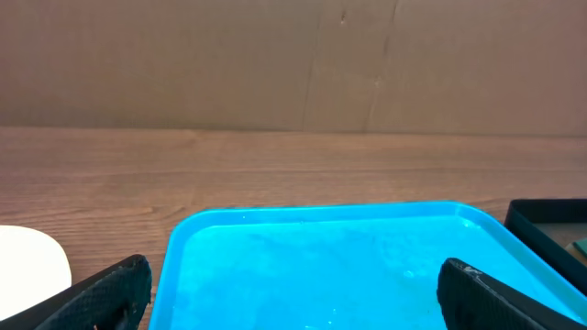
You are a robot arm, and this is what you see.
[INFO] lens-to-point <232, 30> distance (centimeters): 50.3
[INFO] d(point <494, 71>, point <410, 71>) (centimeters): 20.5
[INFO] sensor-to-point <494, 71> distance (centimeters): 64.1
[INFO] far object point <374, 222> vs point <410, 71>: point <410, 71>
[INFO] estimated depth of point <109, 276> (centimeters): 7.6
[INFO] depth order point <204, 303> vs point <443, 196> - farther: point <443, 196>
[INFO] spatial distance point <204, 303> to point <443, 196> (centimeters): 37.7
